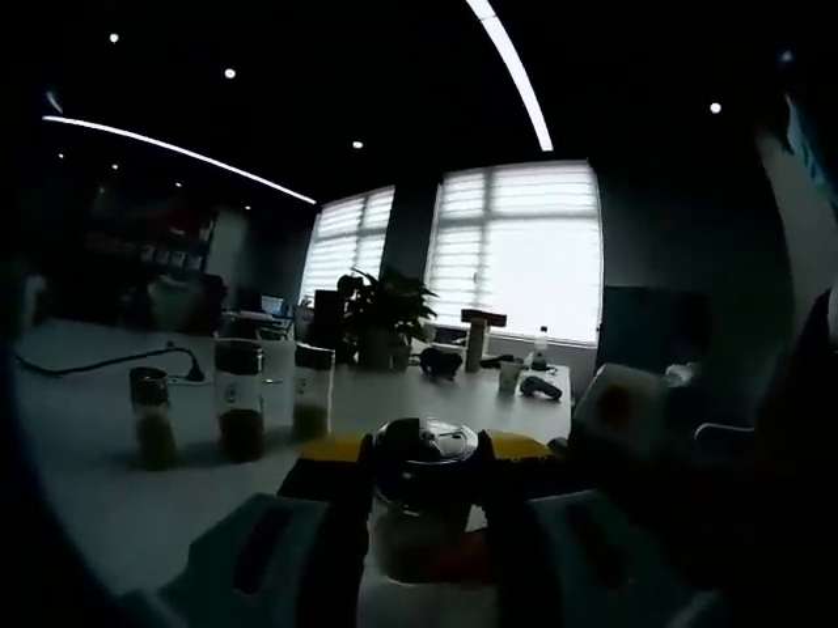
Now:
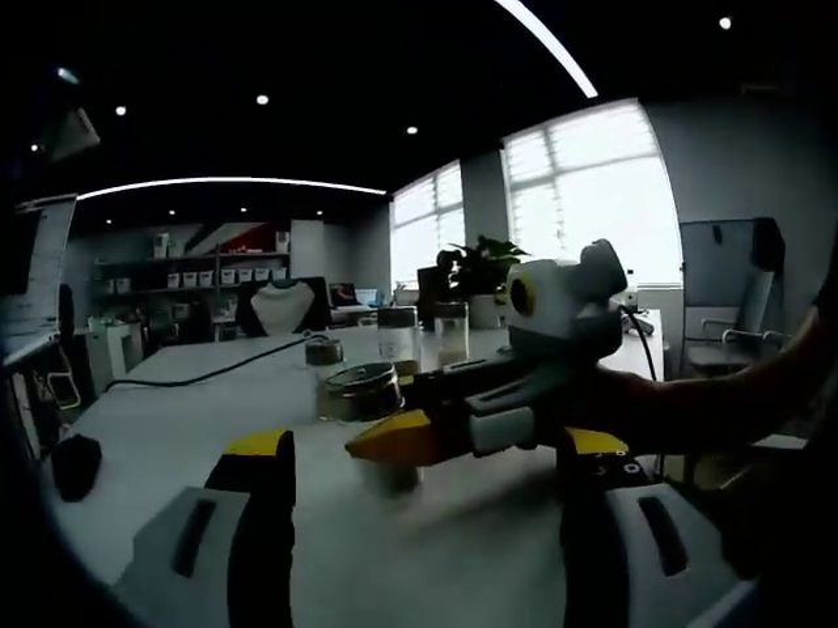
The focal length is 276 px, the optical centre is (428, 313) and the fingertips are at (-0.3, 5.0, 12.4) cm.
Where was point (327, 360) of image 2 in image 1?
[154, 399]
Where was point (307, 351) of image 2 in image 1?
[132, 384]
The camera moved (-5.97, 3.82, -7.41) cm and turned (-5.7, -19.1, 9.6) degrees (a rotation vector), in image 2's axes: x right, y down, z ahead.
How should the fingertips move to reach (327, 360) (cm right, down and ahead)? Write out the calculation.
In image 1: (154, 399)
Lens distortion: too large to triangulate
Depth by eye ~ 28.3 cm
Right of the camera ~ -10.9 cm
Down from the camera ~ 5.2 cm
From the fingertips = (right, down, depth) - fingertips = (-10.9, 5.2, 28.3) - (-0.3, 5.0, 12.4) = (-10.6, 0.2, 15.9) cm
Between the fingers? no
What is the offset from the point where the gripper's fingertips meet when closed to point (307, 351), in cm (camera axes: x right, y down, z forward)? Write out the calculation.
In image 1: (132, 384)
Lens distortion: too large to triangulate
Depth by eye ~ 28.2 cm
Right of the camera ~ -13.4 cm
Down from the camera ~ 4.2 cm
From the fingertips = (right, down, depth) - fingertips = (-13.4, 4.2, 28.2) - (-0.3, 5.0, 12.4) = (-13.1, -0.8, 15.8) cm
Between the fingers? no
